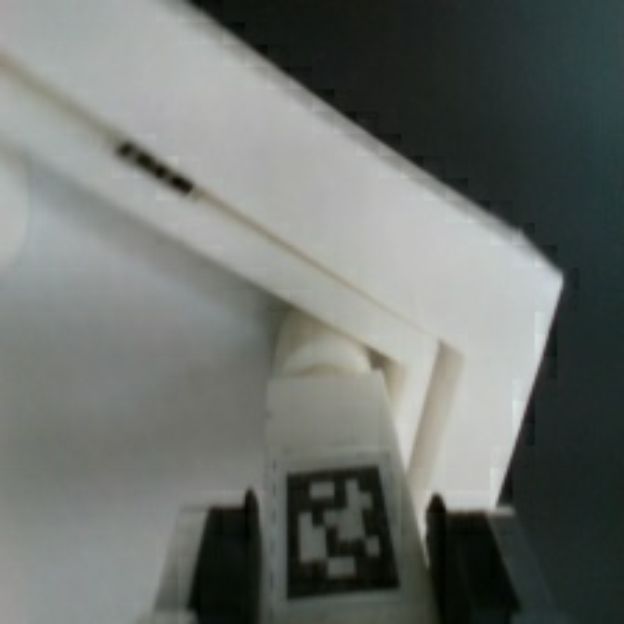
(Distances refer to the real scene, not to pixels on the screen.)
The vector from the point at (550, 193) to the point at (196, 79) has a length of 10.7 cm.
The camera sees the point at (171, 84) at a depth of 10.4 cm.
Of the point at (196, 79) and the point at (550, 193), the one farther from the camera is the point at (550, 193).
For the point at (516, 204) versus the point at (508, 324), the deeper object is the point at (516, 204).
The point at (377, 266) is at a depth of 11.2 cm.
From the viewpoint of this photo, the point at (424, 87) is 13.2 cm away.
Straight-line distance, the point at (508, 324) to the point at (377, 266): 3.6 cm.
